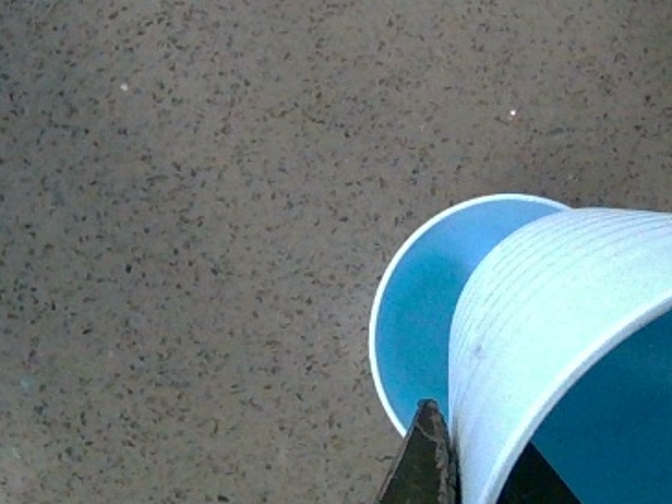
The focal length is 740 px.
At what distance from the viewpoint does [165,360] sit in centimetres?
26.1

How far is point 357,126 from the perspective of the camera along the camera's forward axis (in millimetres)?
275

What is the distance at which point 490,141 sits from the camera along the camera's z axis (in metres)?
0.277

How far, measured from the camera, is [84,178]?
0.267 m

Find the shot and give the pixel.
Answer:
(621, 301)

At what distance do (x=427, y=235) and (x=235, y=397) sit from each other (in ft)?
0.350

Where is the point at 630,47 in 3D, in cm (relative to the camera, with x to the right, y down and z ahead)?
(11.8, -8.2, 28.5)

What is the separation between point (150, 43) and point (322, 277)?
10.6 cm

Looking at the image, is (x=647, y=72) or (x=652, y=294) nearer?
(x=652, y=294)

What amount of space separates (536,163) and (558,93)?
0.030 meters

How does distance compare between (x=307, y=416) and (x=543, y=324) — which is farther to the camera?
(x=307, y=416)

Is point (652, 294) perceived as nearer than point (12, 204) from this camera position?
Yes

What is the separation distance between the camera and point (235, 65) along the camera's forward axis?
0.275 meters

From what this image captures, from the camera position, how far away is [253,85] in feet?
0.900

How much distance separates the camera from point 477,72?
0.280m

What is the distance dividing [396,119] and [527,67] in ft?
0.185

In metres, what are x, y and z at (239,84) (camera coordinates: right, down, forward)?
(-0.035, -0.062, 0.274)

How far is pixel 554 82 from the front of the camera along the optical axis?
11.09 inches
